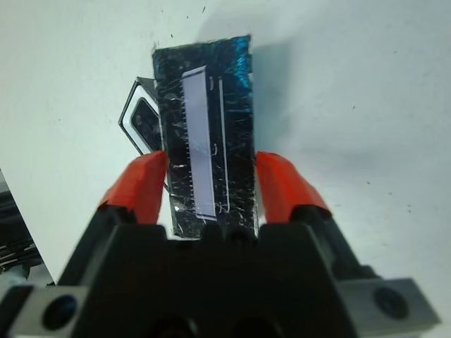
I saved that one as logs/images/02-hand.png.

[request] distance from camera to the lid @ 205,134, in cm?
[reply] 12.1 cm
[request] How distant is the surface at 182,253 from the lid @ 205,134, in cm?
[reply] 8.1 cm
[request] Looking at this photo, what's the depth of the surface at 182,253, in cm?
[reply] 5.3 cm
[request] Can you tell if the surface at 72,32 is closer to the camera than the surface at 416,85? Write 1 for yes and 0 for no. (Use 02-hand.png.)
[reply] 0
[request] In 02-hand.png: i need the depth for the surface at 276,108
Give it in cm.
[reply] 12.9 cm
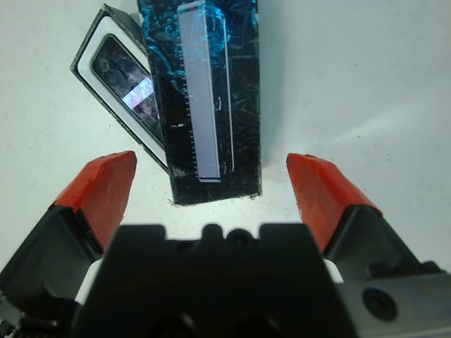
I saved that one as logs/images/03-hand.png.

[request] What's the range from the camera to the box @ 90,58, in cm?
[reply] 13.3 cm
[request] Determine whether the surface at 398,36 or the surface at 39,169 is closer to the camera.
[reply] the surface at 398,36
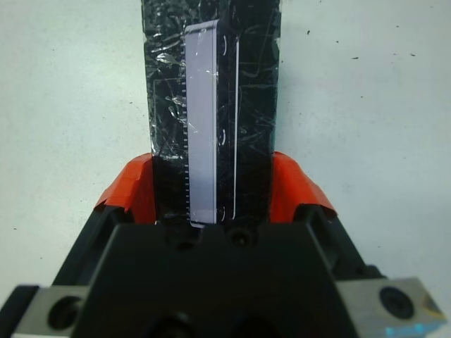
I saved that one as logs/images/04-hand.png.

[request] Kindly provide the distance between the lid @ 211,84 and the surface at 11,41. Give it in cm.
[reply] 15.9 cm
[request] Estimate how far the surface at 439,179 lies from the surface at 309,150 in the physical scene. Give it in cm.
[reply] 9.1 cm
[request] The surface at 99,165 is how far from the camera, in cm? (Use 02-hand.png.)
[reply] 26.2 cm
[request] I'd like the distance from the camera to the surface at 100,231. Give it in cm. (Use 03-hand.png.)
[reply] 8.7 cm
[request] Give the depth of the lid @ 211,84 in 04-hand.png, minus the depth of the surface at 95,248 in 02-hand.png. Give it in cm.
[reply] 2.9 cm
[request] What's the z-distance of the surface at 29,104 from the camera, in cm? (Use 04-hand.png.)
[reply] 15.2 cm
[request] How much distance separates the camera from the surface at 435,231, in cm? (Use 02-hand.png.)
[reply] 10.0 cm
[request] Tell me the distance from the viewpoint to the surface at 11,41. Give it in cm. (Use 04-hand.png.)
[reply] 14.3 cm
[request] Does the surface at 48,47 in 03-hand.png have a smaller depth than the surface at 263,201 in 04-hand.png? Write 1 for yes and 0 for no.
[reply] 0
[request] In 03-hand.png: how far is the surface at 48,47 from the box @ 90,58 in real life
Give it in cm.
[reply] 6.5 cm
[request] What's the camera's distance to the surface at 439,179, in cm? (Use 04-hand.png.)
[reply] 14.0 cm
